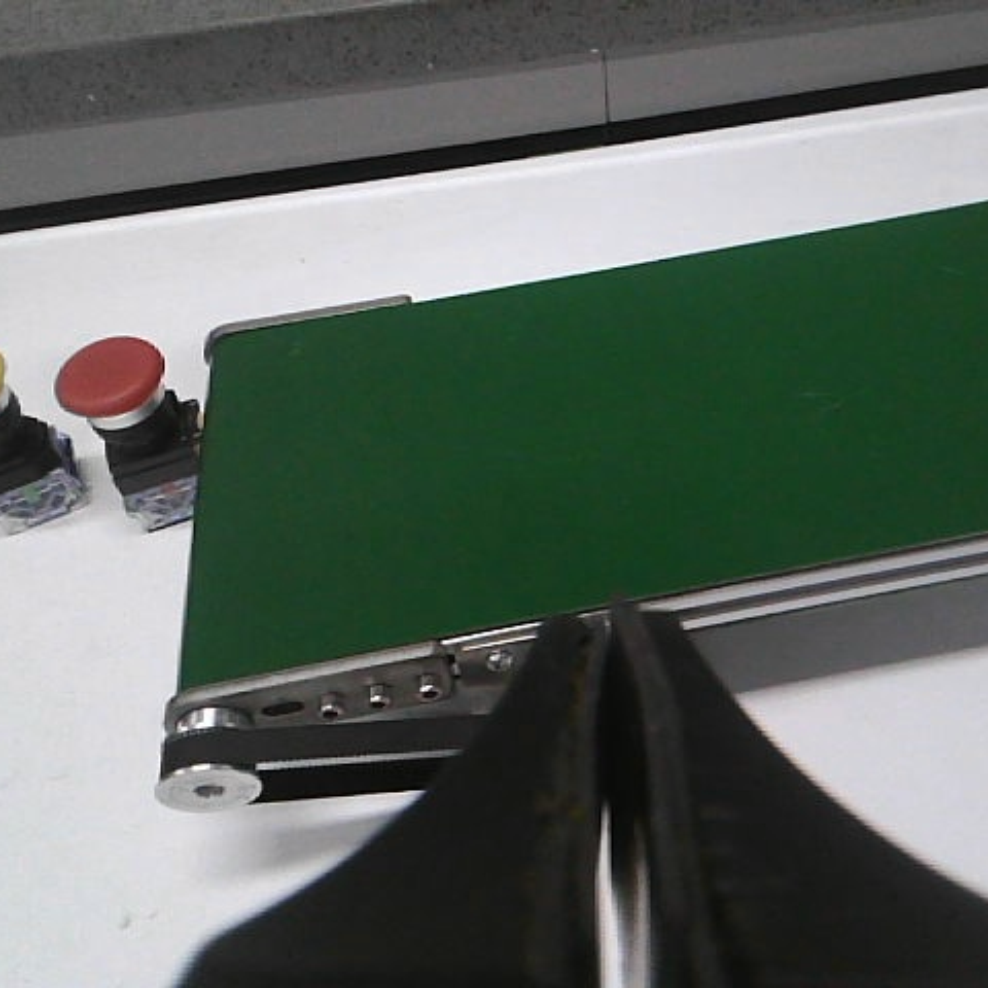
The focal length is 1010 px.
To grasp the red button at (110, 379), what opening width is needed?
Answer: 1.4 in
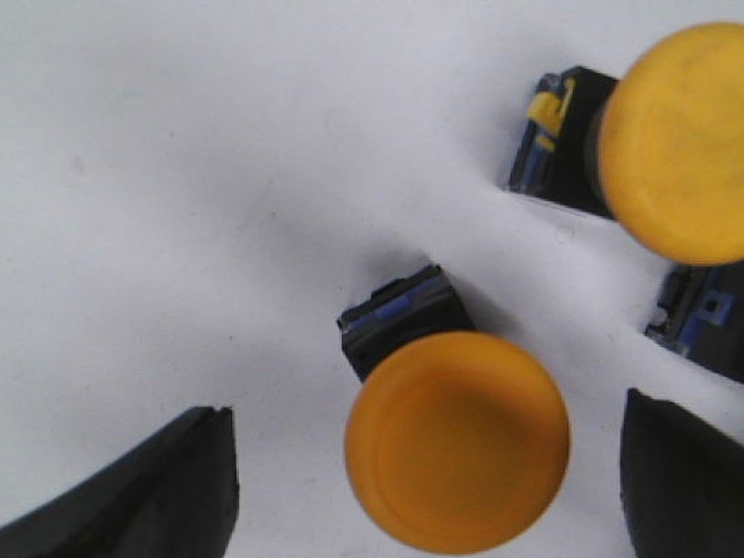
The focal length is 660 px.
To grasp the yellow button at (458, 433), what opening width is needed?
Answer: 1.5 in
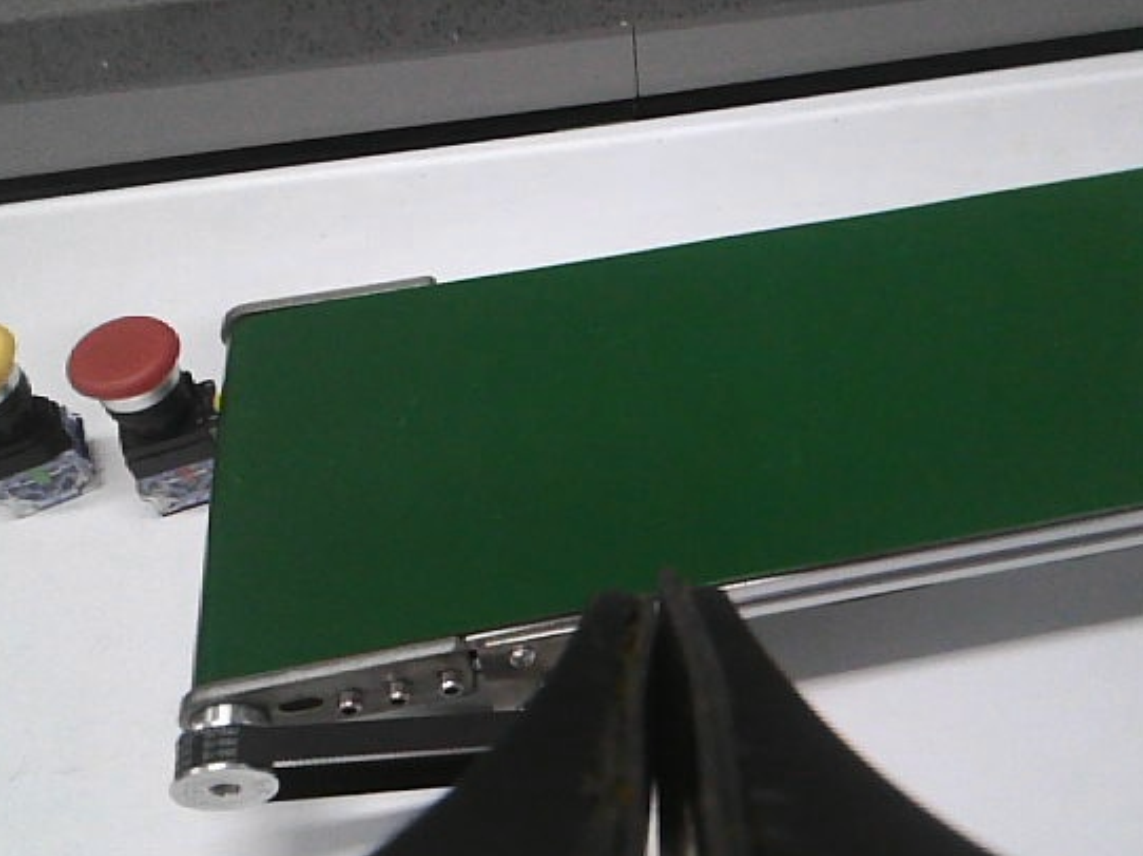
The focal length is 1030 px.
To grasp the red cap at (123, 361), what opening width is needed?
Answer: 1.5 in
